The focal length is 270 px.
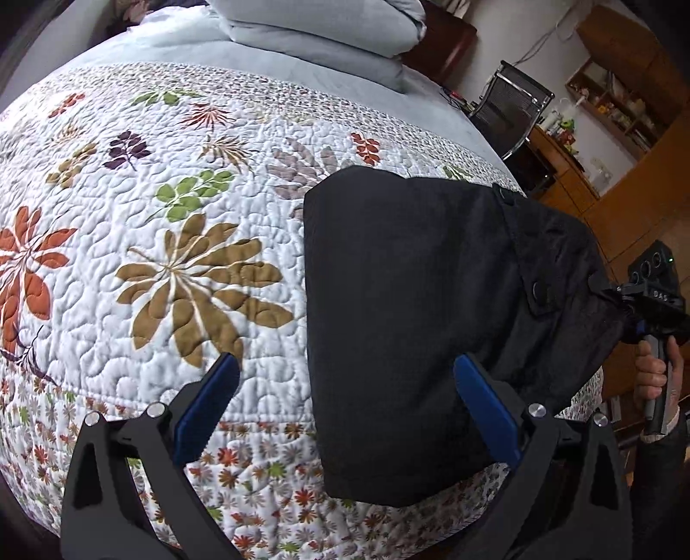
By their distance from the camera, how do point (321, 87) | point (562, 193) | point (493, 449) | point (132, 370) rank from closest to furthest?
point (493, 449) < point (132, 370) < point (321, 87) < point (562, 193)

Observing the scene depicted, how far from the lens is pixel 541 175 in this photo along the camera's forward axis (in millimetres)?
1223

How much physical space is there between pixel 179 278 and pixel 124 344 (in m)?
0.068

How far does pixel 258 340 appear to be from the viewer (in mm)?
183

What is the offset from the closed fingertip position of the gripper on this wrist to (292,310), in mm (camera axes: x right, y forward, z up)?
(-44, 82, 12)

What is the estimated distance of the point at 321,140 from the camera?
388 mm

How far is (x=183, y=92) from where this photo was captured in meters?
0.306

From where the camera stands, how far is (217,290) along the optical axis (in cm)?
18.7

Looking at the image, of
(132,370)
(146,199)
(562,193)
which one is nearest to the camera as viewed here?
(132,370)

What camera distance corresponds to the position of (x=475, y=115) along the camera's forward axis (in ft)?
4.190

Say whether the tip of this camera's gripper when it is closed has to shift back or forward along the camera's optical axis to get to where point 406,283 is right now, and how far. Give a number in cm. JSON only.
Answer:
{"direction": "forward", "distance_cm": 2.8}

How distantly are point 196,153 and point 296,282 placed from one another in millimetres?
209

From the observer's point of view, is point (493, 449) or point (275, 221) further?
point (275, 221)

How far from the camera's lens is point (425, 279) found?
158 millimetres

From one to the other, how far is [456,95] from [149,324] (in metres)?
2.094

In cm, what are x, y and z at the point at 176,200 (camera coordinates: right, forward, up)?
(-16.5, 20.9, 8.1)

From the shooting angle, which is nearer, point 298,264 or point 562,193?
point 298,264

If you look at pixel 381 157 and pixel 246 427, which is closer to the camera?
pixel 246 427

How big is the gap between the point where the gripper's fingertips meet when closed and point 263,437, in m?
0.089

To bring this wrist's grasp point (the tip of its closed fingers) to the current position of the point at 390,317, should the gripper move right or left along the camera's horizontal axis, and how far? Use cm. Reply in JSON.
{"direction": "right", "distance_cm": 2.6}

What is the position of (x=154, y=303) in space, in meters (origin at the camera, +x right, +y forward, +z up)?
(-0.139, 0.154, -0.015)

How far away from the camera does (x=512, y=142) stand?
106.3 cm

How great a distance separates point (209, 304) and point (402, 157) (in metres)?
0.431

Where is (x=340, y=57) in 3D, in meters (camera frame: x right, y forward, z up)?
(-0.021, 0.610, 0.712)

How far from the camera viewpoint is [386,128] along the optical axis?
1.702ft

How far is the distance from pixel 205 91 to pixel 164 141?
0.628 feet

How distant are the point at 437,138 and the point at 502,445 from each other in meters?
0.724
